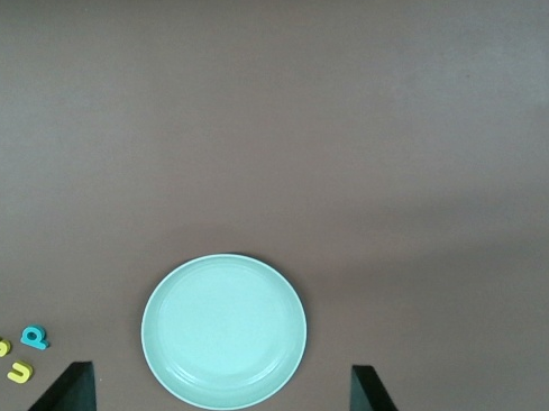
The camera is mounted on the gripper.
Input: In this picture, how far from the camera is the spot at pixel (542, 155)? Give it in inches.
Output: ~21.5 inches
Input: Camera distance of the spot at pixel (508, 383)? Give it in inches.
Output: ~22.7 inches
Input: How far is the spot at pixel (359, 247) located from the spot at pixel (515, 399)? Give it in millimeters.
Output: ~301 millimeters
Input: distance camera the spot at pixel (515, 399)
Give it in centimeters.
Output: ~58.1 centimeters
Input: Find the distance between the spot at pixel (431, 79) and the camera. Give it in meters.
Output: ~0.524 meters
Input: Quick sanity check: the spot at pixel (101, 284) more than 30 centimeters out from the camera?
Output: yes
